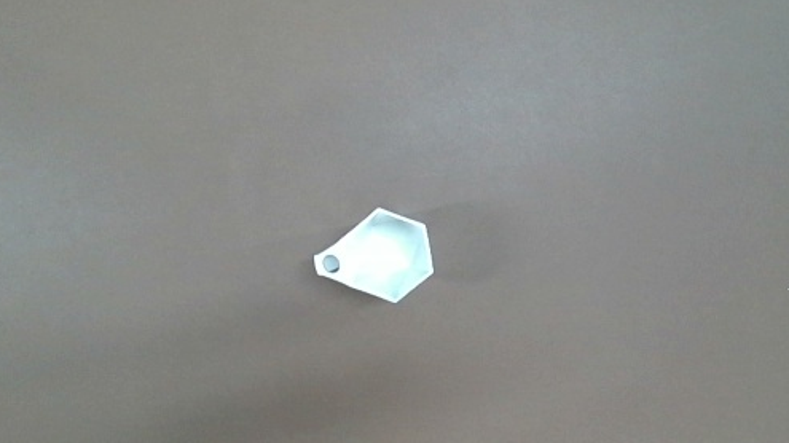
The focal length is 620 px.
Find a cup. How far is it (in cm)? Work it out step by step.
Location: (378, 254)
Edge pixels: (339, 239), (433, 271)
Apparent size = √((433 - 339)² + (271 - 239)²) = 99 px
True size ≈ 10.5 cm
Distance from the camera = focal length × true size / apparent size = 620 × 10.5 / 99 = 65.8 cm
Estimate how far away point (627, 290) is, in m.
0.666
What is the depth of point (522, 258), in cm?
66.3
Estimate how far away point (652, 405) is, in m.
0.683
